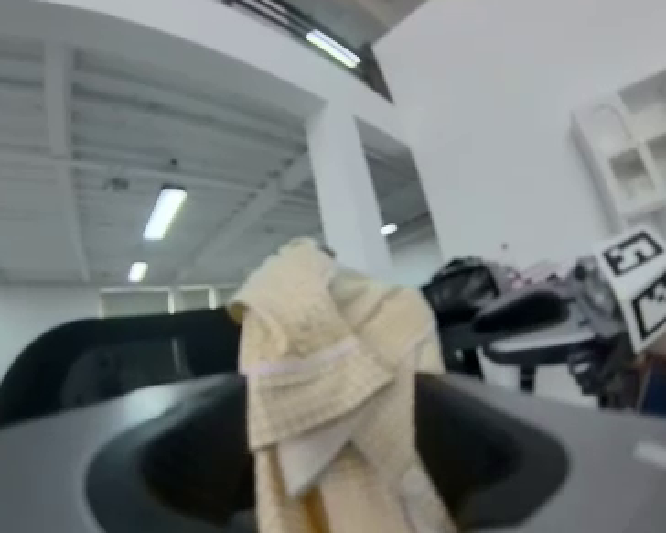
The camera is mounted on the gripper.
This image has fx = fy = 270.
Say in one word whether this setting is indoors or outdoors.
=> Indoors
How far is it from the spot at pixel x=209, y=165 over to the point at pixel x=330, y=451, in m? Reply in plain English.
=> The distance is about 2.60 m.
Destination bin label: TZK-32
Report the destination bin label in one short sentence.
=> The destination bin label is TZK-32.
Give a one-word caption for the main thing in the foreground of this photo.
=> Cloth
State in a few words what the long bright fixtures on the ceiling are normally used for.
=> Lighting the room
